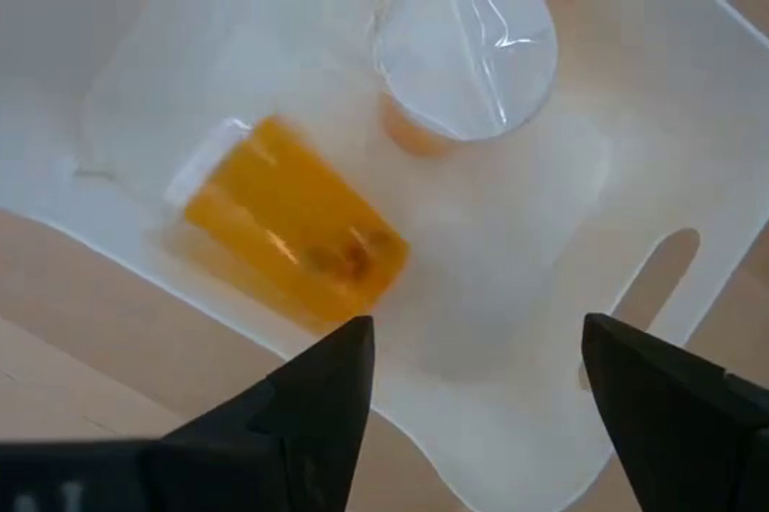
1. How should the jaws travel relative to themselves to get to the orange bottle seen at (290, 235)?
left 7 centimeters, up 0 centimeters, forward 7 centimeters
